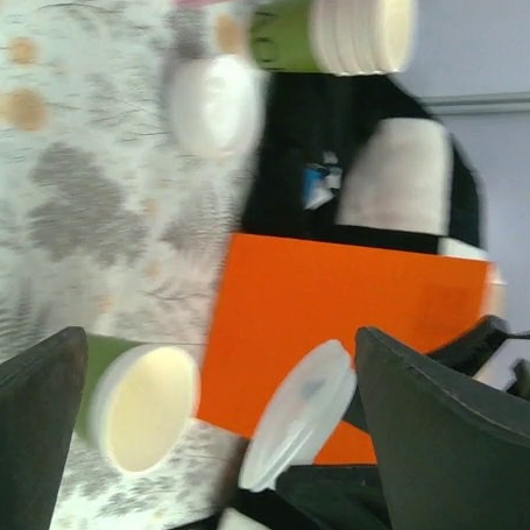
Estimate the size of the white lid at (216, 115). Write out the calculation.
Actual span ≈ 8.8 cm
Edge pixels: (207, 58), (223, 156)
Span in the image = √((223 − 207)² + (156 − 58)²) = 99 px
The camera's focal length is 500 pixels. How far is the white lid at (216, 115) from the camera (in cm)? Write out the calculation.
Distance from the camera = focal length × actual span ÷ span in the image = 500 × 8.8 ÷ 99 = 44.4 cm
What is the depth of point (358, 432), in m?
0.453
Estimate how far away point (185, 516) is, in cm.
57.2
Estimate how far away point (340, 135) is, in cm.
62.8
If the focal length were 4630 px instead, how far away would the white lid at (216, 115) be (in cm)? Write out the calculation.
Distance from the camera = focal length × actual span ÷ span in the image = 4630 × 8.8 ÷ 99 = 411.6 cm
